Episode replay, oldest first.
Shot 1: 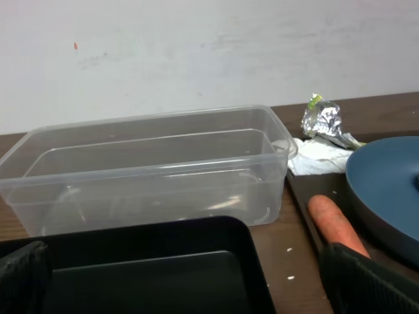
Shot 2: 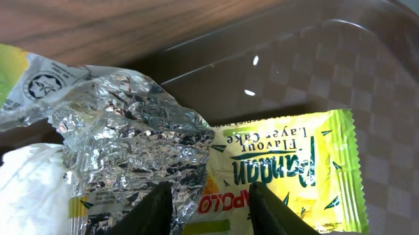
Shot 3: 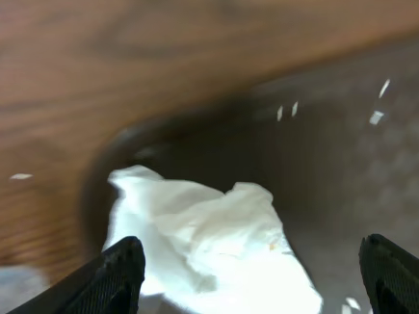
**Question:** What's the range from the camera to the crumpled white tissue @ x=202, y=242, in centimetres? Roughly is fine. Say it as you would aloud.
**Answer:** Fifteen centimetres

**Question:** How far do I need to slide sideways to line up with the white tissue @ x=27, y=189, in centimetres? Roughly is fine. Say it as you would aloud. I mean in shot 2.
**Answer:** Left: seven centimetres

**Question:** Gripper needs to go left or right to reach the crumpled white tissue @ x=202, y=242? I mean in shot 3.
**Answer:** Left

